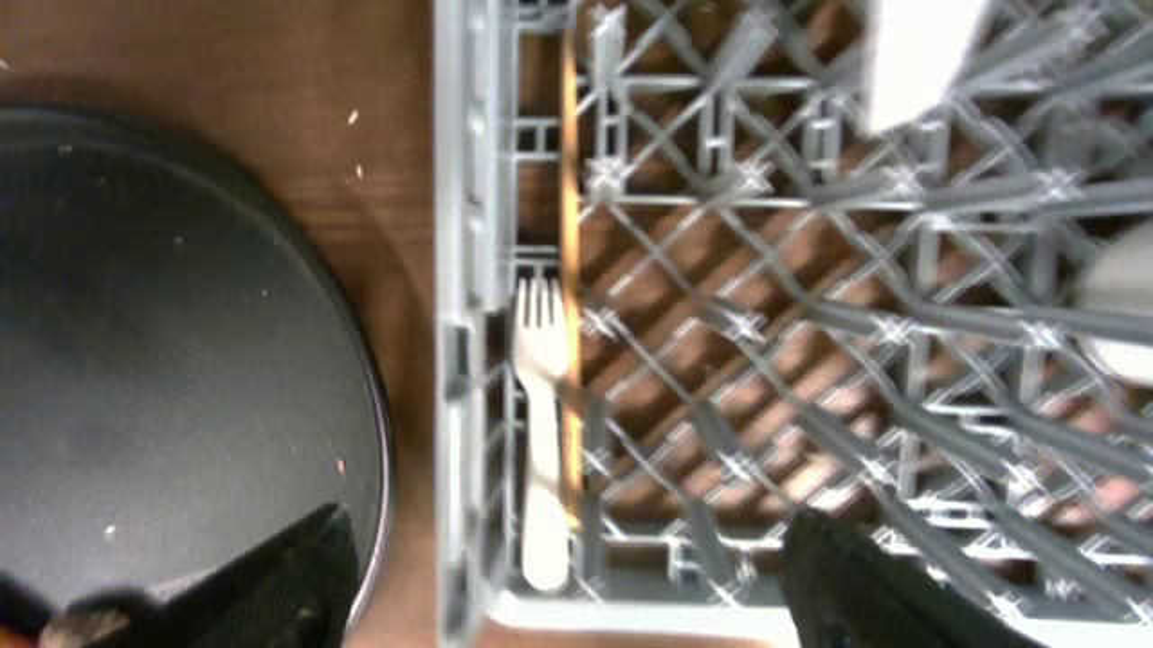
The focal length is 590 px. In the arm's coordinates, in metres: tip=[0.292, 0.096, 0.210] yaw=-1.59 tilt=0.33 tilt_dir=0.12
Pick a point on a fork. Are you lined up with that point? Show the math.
Fork: at (537, 326)
Spot straight below the gripper: (592, 347)
Error right in the image ≈ -0.026 m
Error up in the image ≈ 0.013 m
Image right, in the arm's axes = (cos(yaw), sin(yaw)) = (cos(-1.59), sin(-1.59)) = (-0.019, -1.000)
Image up, in the arm's axes = (-sin(yaw), cos(yaw)) = (1.000, -0.019)
Move = error right × image right + error up × image up = -0.026 × (-0.019, -1.000) + 0.013 × (1.000, -0.019) = (0.013, 0.026) m
New position = tip + move = (0.292, 0.096) + (0.013, 0.026) = (0.305, 0.122) m
Length of the move = √(0.013² + 0.026²) = 0.029 m
Lined up (within 0.02 m)? 0.029 ≥ 0.02, so no
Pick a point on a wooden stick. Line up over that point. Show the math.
Wooden stick: at (570, 144)
Spot straight below the gripper: (592, 347)
Error right in the image ≈ -0.011 m
Error up in the image ≈ 0.101 m
Image right, in the arm's axes = (cos(yaw), sin(yaw)) = (cos(-1.59), sin(-1.59)) = (-0.019, -1.000)
Image up, in the arm's axes = (-sin(yaw), cos(yaw)) = (1.000, -0.019)
Move = error right × image right + error up × image up = -0.011 × (-0.019, -1.000) + 0.101 × (1.000, -0.019) = (0.101, 0.009) m
New position = tip + move = (0.292, 0.096) + (0.101, 0.009) = (0.393, 0.105) m
Length of the move = √(0.101² + 0.009²) = 0.101 m
Lined up to begin with (within 0.02 m)? 0.101 ≥ 0.02, so no
